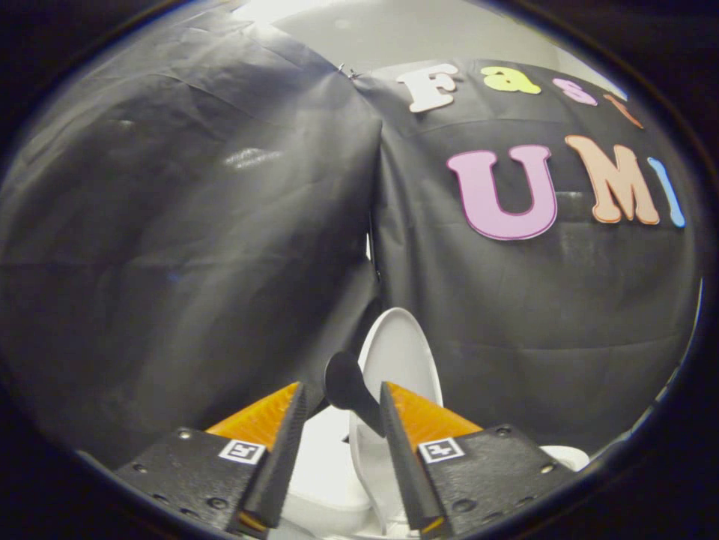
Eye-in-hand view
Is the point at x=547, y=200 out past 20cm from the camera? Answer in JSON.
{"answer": true}
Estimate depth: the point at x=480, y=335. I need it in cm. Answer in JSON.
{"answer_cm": 50.4}
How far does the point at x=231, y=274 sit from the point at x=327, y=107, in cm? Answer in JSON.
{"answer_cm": 72.0}
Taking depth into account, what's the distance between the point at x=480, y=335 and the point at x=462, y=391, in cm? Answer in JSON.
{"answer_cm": 17.5}
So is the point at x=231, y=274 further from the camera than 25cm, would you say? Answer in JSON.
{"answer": true}
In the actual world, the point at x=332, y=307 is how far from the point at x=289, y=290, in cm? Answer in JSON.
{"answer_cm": 10.0}
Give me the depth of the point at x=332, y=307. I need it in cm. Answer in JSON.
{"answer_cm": 45.9}
